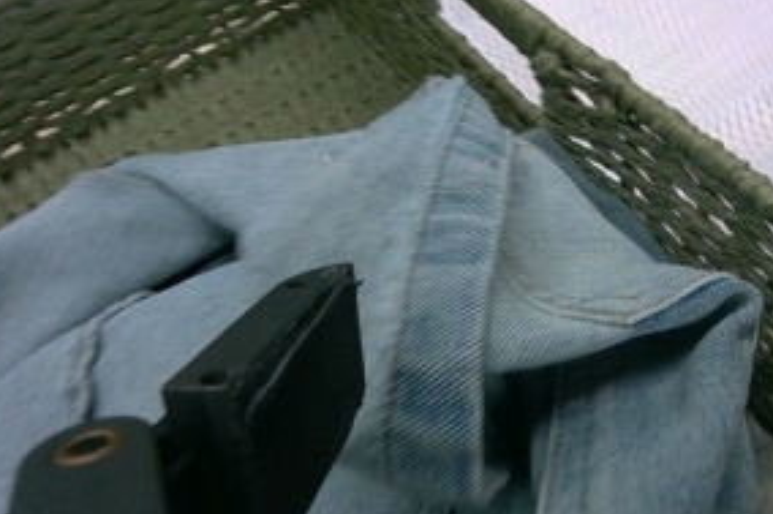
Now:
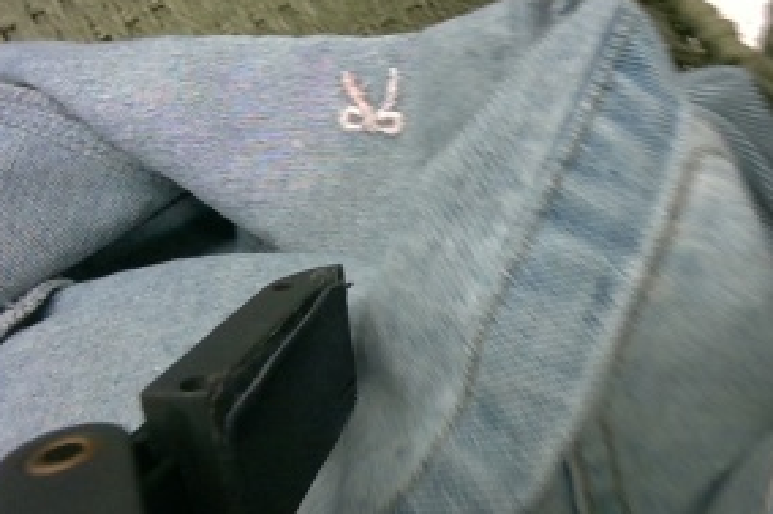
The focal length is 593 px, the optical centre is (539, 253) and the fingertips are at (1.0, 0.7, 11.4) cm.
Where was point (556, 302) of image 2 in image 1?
[454, 243]
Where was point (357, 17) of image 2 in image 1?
[339, 131]
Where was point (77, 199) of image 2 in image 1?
[165, 240]
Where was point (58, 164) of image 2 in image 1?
[157, 218]
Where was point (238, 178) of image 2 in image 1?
[260, 219]
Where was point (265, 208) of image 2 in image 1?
[276, 236]
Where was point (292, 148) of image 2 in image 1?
[294, 200]
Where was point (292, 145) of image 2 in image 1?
[294, 199]
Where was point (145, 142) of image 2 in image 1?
[207, 202]
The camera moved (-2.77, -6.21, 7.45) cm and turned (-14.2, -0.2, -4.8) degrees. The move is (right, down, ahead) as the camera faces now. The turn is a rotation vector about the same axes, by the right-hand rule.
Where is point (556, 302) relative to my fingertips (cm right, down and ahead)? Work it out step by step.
Match in image 1: (454, 243)
Lens distortion: small
Without the rotation = (454, 243) rotated by (14.2, 0.2, 4.8) degrees = (460, 85)
Disparity in y = 85 - 302 = -217 px
Pixels from centre = 85 - 253 = -168 px
Depth = (focal length * move down - pixels from centre * move ahead) / disparity = (593 * (-6.21) - (-168) * 7.45) / (-217) = (-3682.53 - (-1251.6)) / (-217) = -2430.93 / (-217) = 11.2 cm
Right of the camera = (x - centre x) * depth / focal length = (556 - 539) * 11.2 / 593 = 0.3 cm
Down from the camera = (y - centre y) * depth / focal length = (302 - 253) * 11.2 / 593 = 0.9 cm
From the fingertips = (right, down, depth) - fingertips = (0.3, 0.9, 11.2) - (1.0, 0.7, 11.4) = (-0.7, 0.2, -0.2) cm
Between the fingers? yes
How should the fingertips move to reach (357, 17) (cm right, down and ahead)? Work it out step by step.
Match in image 1: (339, 131)
Lens distortion: small
Without the rotation = (339, 131) rotated by (14.2, 0.2, 4.8) degrees = (341, -52)
Disparity in y = -52 - 17 = -69 px
Pixels from centre = -52 - 253 = -305 px
Depth = (focal length * move down - pixels from centre * move ahead) / disparity = (593 * (-6.21) - (-305) * 7.45) / (-69) = (-3682.53 - (-2272.25)) / (-69) = -1410.28 / (-69) = 20.4 cm
Right of the camera = (x - centre x) * depth / focal length = (357 - 539) * 20.4 / 593 = -6.3 cm
Down from the camera = (y - centre y) * depth / focal length = (17 - 253) * 20.4 / 593 = -8.1 cm
From the fingertips = (right, down, depth) - fingertips = (-6.3, -8.1, 20.4) - (1.0, 0.7, 11.4) = (-7.3, -8.8, 9.0) cm
Between the fingers? no
